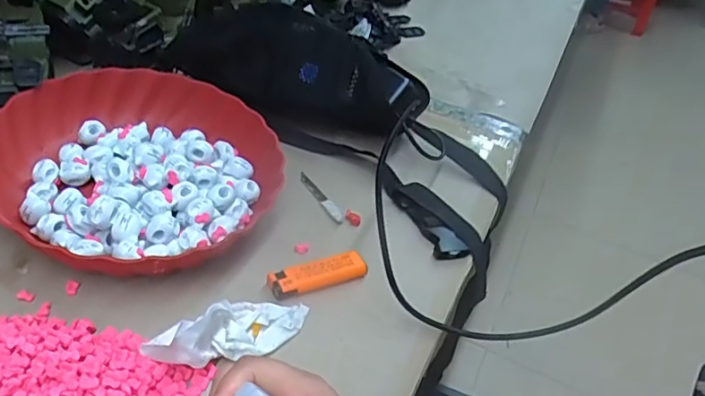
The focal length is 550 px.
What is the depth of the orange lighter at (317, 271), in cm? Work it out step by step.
Endpoints: (268, 287), (365, 262)
Actual size ≈ 8.1 cm
Apparent size = √((365 - 268)² + (287 - 262)²) = 100 px
Depth = focal length · actual size / apparent size = 550 · 8.1 / 100 = 44.5 cm
